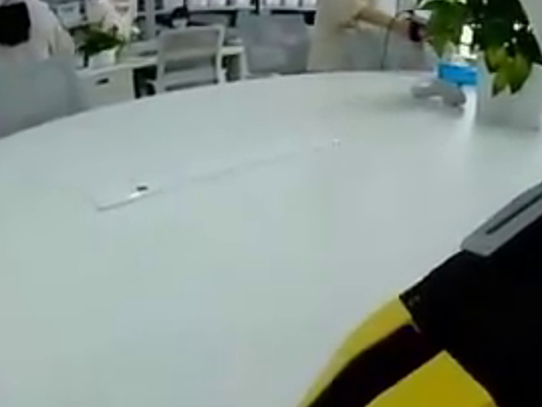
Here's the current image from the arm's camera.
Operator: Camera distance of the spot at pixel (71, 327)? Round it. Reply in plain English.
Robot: The spot at pixel (71, 327) is at a depth of 0.21 meters.
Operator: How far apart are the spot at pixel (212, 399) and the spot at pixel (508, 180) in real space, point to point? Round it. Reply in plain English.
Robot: Straight-line distance, the spot at pixel (212, 399) to the spot at pixel (508, 180): 0.39 meters.
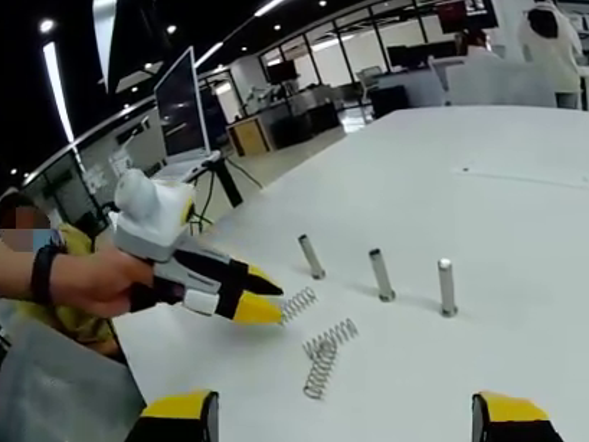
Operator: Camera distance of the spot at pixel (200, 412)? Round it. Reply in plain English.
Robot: The spot at pixel (200, 412) is at a depth of 0.07 meters.
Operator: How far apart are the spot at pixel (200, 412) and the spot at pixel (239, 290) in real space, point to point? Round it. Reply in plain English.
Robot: Straight-line distance, the spot at pixel (200, 412) to the spot at pixel (239, 290): 0.22 meters.
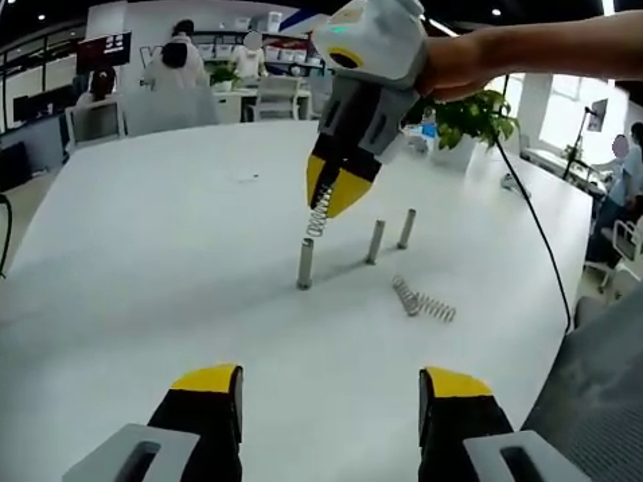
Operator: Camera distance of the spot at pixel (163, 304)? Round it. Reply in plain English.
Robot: The spot at pixel (163, 304) is at a depth of 0.26 meters.
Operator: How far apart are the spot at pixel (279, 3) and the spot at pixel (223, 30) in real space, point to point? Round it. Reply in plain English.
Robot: Straight-line distance, the spot at pixel (279, 3) to the spot at pixel (223, 30): 1.29 meters.
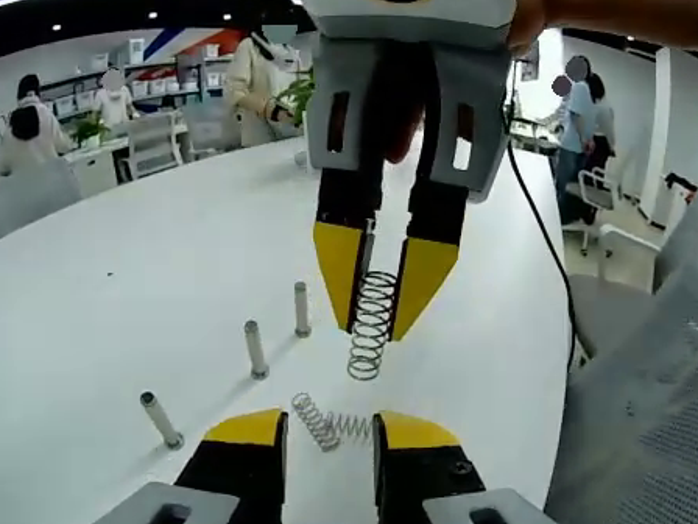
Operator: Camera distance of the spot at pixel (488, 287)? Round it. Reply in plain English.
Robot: The spot at pixel (488, 287) is at a depth of 0.41 meters.
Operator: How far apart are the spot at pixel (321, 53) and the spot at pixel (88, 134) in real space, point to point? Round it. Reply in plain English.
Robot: Straight-line distance, the spot at pixel (321, 53) to the spot at pixel (88, 134): 3.70 meters.
